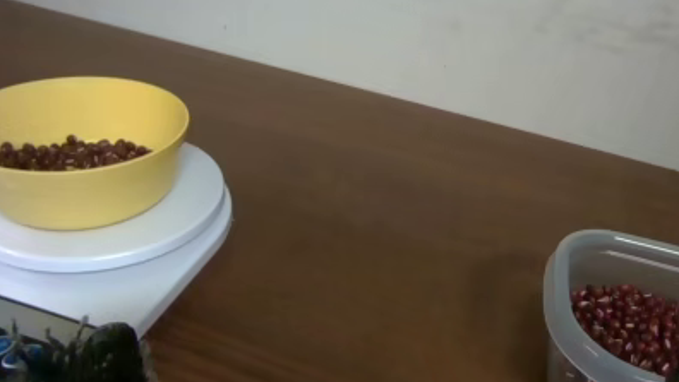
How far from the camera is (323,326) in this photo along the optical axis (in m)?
0.34

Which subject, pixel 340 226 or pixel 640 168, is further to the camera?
pixel 640 168

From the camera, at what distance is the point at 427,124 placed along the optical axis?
0.59m

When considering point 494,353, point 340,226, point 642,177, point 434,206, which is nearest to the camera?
point 494,353

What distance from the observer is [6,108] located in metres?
0.36

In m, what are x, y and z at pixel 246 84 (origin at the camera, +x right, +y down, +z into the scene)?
(-0.099, -0.116, 0.617)

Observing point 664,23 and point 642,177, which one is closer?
point 664,23

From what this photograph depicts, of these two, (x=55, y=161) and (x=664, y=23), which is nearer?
(x=55, y=161)

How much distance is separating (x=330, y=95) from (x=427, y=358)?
36.7 cm

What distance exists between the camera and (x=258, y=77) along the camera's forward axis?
634mm

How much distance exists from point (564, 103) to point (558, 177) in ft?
0.33

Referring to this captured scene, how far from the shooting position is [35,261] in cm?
31.4

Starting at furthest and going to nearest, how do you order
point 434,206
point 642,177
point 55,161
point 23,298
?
point 642,177, point 434,206, point 55,161, point 23,298

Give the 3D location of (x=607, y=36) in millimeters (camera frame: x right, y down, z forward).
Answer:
(272, -156, 525)

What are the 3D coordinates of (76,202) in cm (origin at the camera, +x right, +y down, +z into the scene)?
(-13.4, 0.5, 30.8)

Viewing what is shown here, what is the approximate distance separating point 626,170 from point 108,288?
0.49m

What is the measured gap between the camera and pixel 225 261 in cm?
37.8

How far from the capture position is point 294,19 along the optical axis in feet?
2.07

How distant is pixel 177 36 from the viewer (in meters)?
0.69

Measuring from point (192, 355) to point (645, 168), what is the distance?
48.7 cm

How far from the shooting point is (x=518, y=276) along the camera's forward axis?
391mm

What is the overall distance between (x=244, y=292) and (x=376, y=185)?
162 mm
